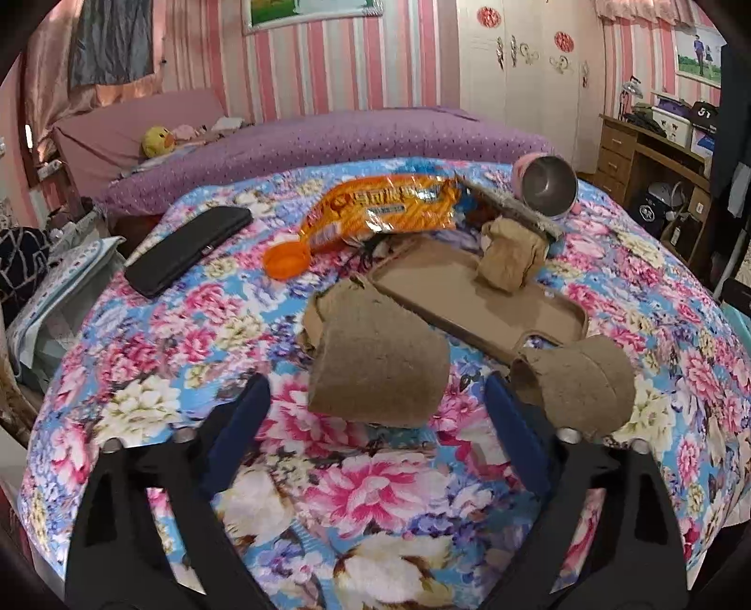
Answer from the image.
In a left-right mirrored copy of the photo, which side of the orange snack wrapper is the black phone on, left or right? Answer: right
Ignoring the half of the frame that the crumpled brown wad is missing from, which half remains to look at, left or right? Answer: right
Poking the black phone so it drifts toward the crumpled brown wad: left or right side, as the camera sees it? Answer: left
